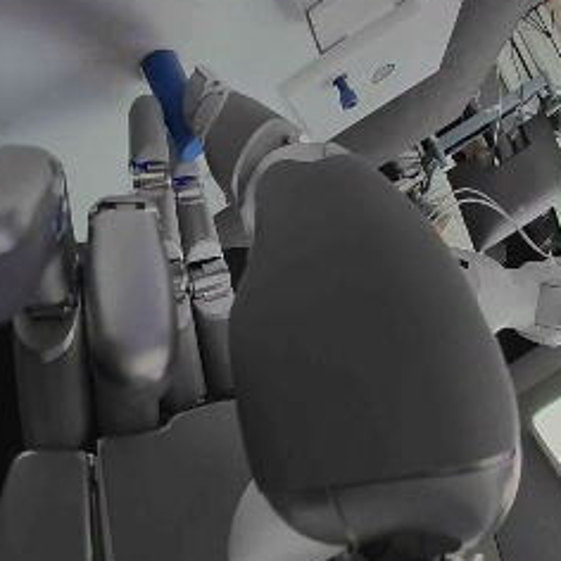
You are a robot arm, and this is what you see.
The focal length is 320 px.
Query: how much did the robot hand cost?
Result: can't tell from the photo
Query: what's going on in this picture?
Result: a grey robot hand is holding a cylindrical object between its fingertips over a pale surface, with cables and equipment off to the right.
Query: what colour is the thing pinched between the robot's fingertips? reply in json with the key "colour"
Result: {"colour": "blue"}
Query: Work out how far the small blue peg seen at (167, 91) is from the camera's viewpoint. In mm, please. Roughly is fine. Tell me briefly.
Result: Depth: 113 millimetres.
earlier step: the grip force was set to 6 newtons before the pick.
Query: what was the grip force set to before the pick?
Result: it was set to 6 newtons.
